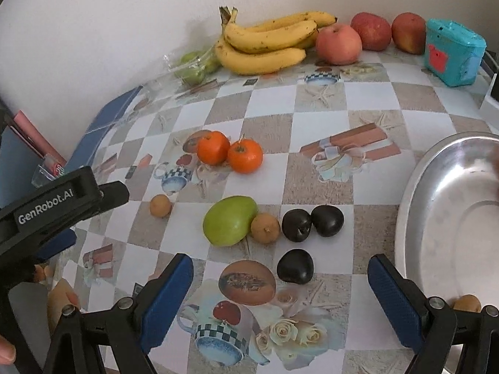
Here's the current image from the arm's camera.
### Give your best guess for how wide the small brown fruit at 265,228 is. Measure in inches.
Roughly 1.0 inches.

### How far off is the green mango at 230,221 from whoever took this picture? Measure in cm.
Roughly 18.1 centimetres.

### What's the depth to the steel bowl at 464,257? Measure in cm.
Roughly 14.0 centimetres.

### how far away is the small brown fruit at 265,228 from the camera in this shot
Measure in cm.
Roughly 18.1 centimetres.

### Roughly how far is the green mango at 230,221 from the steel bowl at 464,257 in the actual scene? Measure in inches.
Roughly 8.1 inches.

